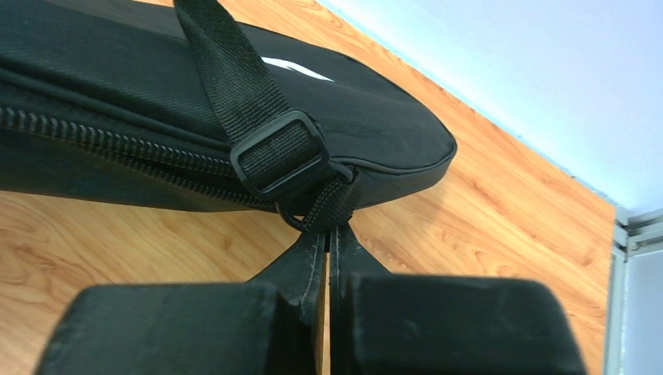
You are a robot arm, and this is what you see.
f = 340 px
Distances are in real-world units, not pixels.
Between the point at 273,188 and the point at 117,244, the distance is 16.1 cm.
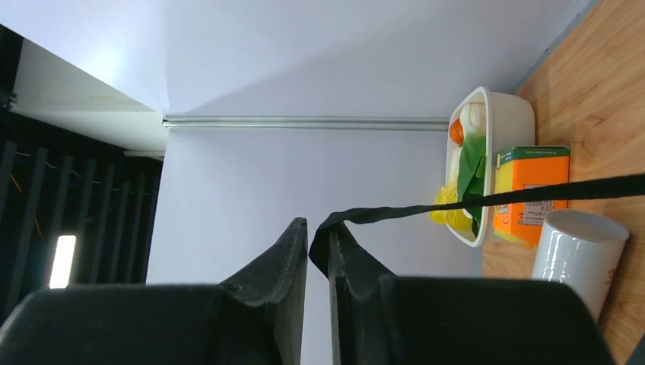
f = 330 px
Between the point at 73,236 and the point at 250,197, the distance is 213.2 cm.
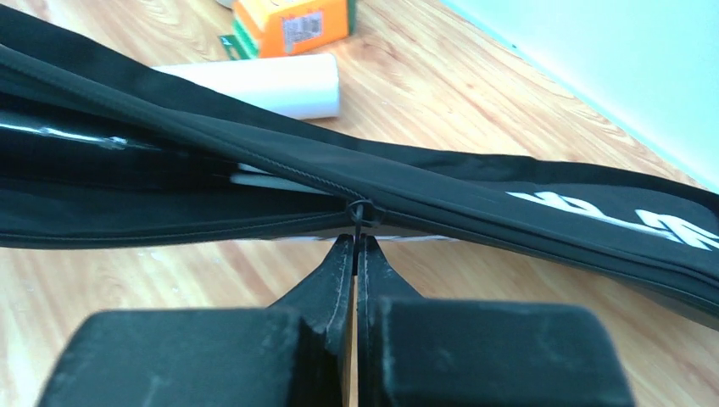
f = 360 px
Between the point at 543,78 and the point at 410,89, the distance is 17.9 cm.
